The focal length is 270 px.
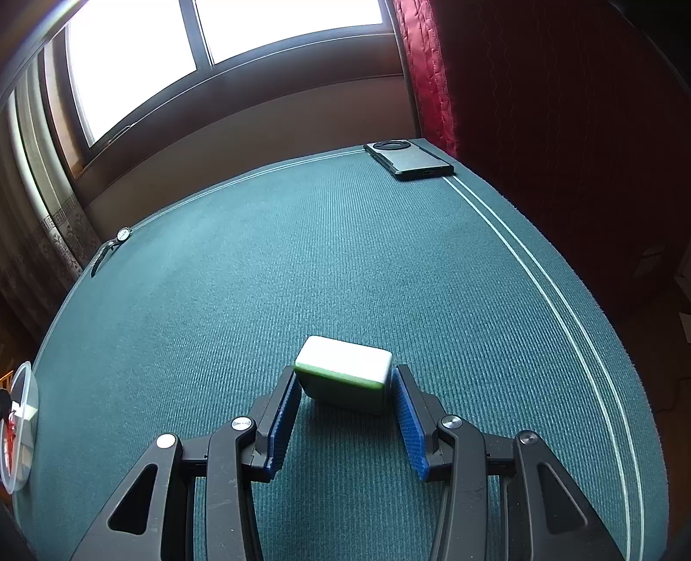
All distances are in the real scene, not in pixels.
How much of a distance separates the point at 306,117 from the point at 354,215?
0.428 metres

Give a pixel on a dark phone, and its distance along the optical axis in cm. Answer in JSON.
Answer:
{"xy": [410, 162], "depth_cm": 29.6}

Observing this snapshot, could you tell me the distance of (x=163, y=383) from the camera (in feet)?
0.490

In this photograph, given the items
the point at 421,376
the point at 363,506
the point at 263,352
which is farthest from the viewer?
the point at 263,352

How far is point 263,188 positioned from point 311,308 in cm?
25.4

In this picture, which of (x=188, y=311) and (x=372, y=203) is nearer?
(x=188, y=311)

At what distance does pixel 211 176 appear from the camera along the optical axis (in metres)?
0.557

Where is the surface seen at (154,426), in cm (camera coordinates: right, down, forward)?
(-12.7, 8.1, 12.7)

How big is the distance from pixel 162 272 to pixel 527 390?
1.125 ft

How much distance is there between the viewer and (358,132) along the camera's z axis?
51.7 cm

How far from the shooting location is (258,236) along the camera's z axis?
249mm

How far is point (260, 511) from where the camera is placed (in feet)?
0.304

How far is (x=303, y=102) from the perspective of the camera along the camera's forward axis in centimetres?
46.0

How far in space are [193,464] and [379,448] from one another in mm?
80

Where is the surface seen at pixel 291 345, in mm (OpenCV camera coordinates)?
(-33, 25, 155)

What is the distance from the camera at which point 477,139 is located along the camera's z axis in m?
0.303

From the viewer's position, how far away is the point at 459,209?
22.5 cm

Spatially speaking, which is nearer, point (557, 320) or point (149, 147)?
point (557, 320)
